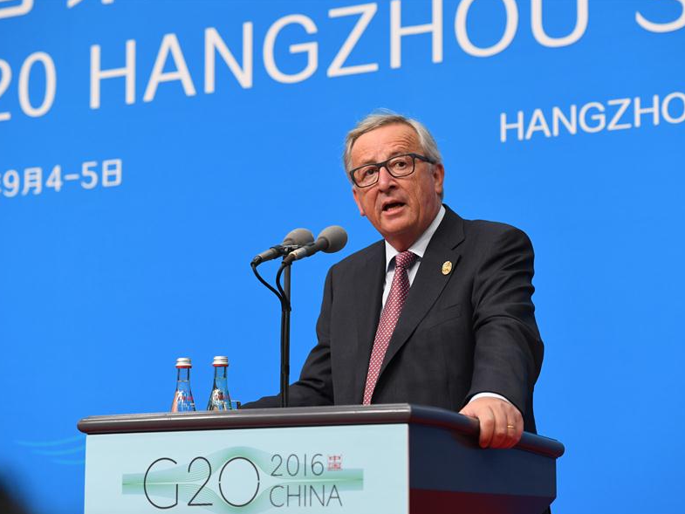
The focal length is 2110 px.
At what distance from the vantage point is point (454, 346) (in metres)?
4.77

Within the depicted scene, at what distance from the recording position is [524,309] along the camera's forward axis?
15.3 feet

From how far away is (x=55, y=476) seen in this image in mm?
8014

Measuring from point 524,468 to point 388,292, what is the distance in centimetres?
125

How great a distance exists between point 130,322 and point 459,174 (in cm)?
163

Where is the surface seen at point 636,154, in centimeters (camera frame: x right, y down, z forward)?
(92, -32, 659)

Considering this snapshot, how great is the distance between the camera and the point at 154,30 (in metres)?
8.40

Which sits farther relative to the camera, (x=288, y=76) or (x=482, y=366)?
(x=288, y=76)

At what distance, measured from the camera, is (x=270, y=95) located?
26.0 feet

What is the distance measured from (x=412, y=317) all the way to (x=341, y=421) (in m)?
1.47

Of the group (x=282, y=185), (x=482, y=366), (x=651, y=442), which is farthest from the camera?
(x=282, y=185)

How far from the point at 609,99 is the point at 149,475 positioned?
3370 mm

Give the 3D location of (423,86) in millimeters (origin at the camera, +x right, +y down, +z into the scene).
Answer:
(284, -595, 7368)

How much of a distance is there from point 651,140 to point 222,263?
1.97 m

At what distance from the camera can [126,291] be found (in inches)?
323

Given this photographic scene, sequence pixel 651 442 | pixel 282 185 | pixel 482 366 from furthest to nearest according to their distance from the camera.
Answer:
pixel 282 185, pixel 651 442, pixel 482 366

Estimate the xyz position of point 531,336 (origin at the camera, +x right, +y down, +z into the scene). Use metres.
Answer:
(0.41, 0.17, 4.52)

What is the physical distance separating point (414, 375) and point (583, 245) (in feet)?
6.50

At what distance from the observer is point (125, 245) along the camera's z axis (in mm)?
8288

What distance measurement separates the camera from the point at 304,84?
308 inches

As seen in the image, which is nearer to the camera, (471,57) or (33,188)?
(471,57)

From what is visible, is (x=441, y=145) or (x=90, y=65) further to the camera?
(x=90, y=65)

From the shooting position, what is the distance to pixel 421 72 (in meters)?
7.40
